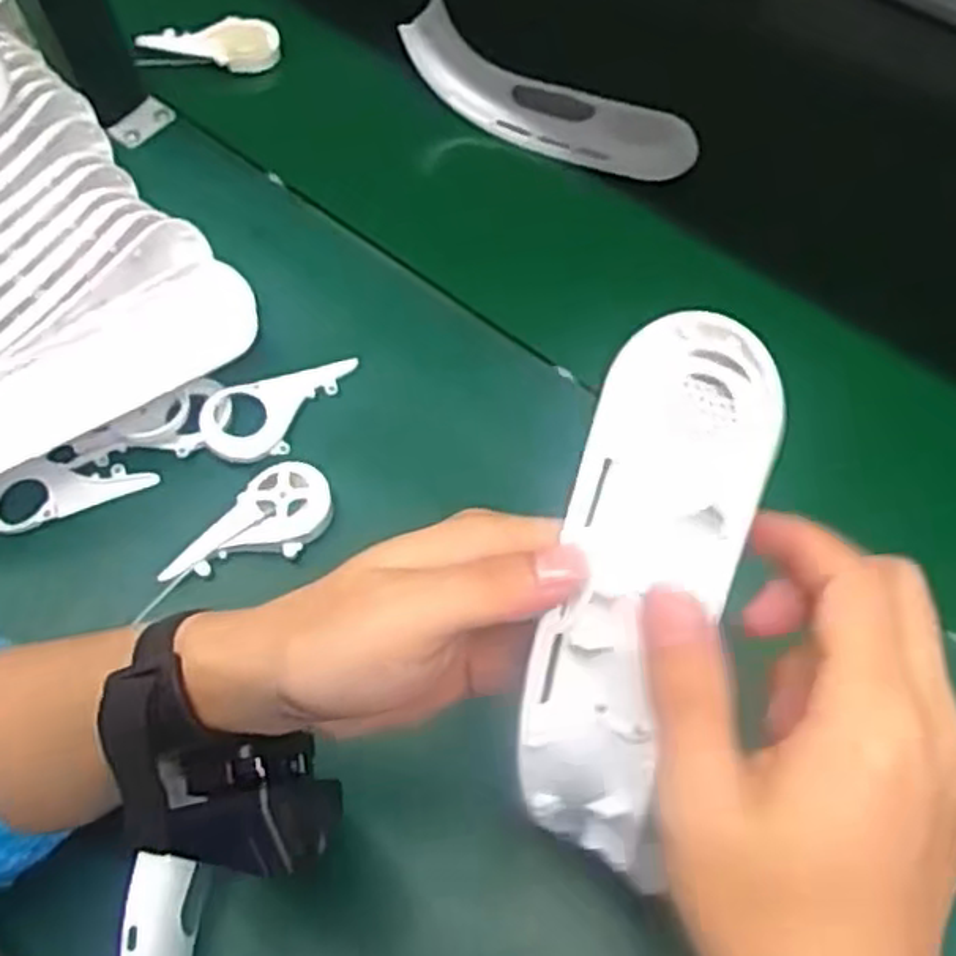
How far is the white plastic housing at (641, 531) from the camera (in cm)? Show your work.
Edge pixels: (722, 313), (578, 846)
Physical span ≈ 17.0 cm
Span in pixels = √((722 − 578)² + (846 − 313)²) = 552 px
Focal length ≈ 970 px
Distance from the camera = focal length × physical span ÷ span in pixels = 970 × 17.0 ÷ 552 = 29.9 cm
